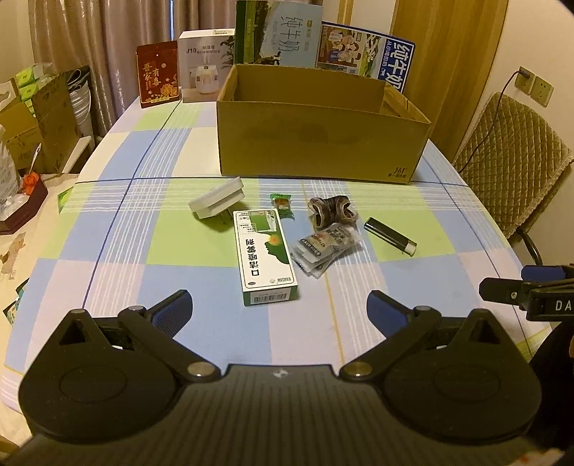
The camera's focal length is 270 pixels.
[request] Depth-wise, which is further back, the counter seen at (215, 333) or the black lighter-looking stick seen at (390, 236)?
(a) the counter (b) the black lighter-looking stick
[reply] b
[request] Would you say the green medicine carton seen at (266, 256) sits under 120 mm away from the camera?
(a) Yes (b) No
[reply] b
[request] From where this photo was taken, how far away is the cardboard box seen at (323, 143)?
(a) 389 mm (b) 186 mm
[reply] a
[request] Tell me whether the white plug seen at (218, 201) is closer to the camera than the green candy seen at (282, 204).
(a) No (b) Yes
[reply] b
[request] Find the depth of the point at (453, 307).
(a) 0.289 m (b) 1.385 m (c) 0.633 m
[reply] a
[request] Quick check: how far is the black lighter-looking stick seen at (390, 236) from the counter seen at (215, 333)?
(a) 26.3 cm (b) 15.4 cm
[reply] a
